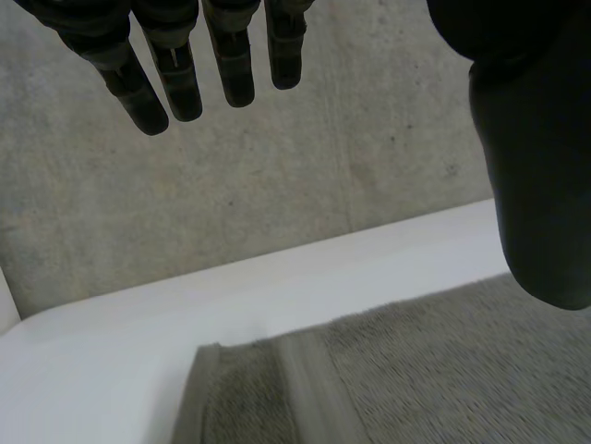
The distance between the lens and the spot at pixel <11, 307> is 0.537 meters.
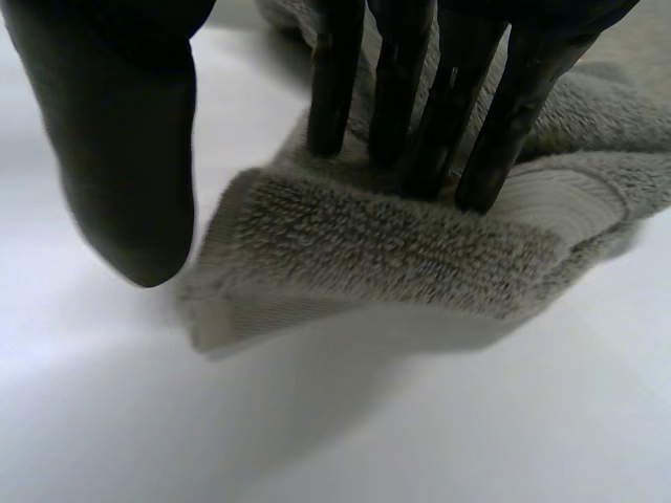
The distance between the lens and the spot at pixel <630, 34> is 0.576 meters.
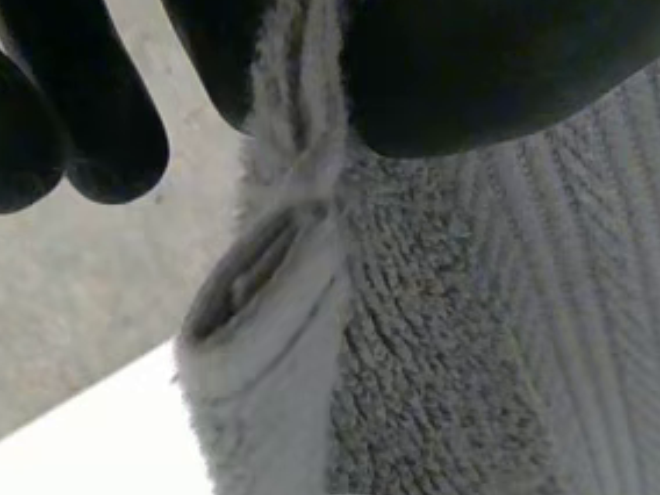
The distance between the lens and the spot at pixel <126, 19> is 0.656 meters.
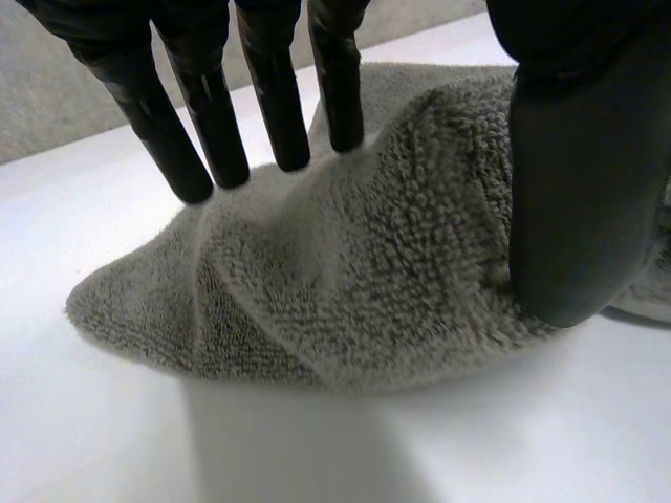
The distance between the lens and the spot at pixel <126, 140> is 0.539 meters.
